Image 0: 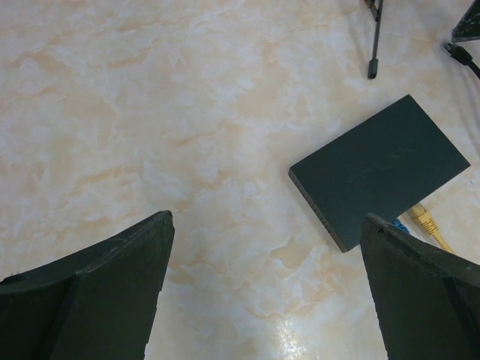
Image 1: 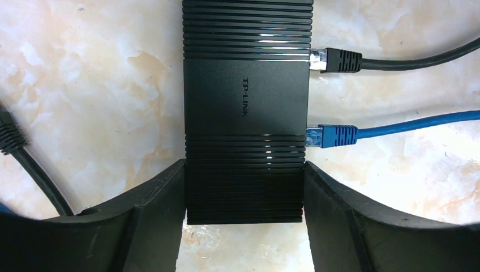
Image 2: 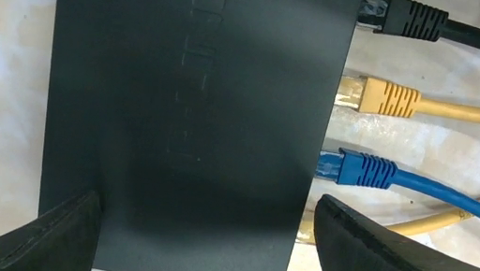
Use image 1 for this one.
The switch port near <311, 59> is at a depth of 5.4 in.
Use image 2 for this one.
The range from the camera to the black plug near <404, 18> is 5.8 in.
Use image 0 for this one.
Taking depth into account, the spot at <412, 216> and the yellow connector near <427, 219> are 0.7 in apart.
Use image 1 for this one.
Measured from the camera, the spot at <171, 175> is 4.6 in away.
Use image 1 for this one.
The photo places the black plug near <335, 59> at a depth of 5.5 in.
